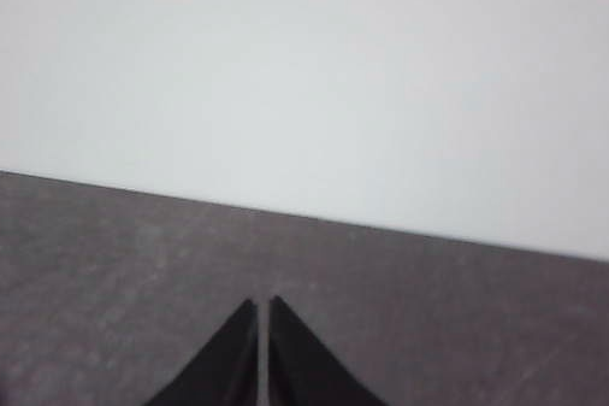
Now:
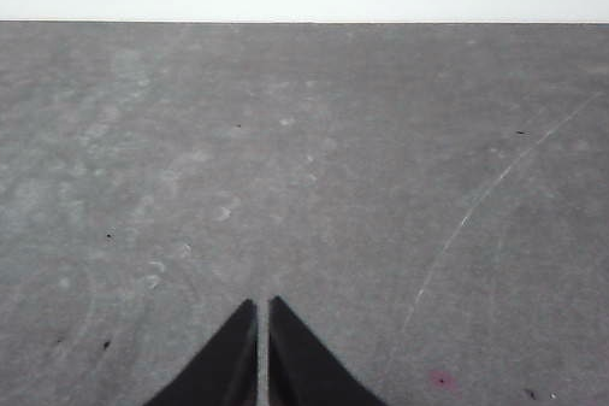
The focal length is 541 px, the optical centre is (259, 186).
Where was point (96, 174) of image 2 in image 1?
[109, 365]
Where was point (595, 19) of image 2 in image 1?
[575, 252]
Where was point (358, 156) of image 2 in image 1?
hidden
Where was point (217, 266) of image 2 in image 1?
out of view
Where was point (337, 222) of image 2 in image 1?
out of view
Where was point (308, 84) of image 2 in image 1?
[311, 287]
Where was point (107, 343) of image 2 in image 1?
out of view
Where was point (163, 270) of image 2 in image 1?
out of view
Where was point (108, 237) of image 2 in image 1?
out of view
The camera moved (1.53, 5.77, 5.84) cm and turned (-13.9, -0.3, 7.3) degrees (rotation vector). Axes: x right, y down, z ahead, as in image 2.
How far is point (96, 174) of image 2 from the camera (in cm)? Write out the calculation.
Same point in image 1: (109, 365)
Lens distortion: small
With the camera's turn undone = (109, 365) rotated by (13.9, 0.3, -7.3) degrees = (134, 244)
Parallax in y = 244 - 174 = 70 px
Pixels from centre = 244 - 186 = 58 px
Depth = (focal length * move down - pixels from centre * move ahead) / parallax = (541 * 5.77 - 58 * 5.84) / 70 = (3121.57 - 338.72) / 70 = 2782.85 / 70 = 39.8 cm
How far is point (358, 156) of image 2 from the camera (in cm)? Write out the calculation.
Same point in image 1: hidden, so can't triangulate
Depth by eye ≈ 41.3 cm
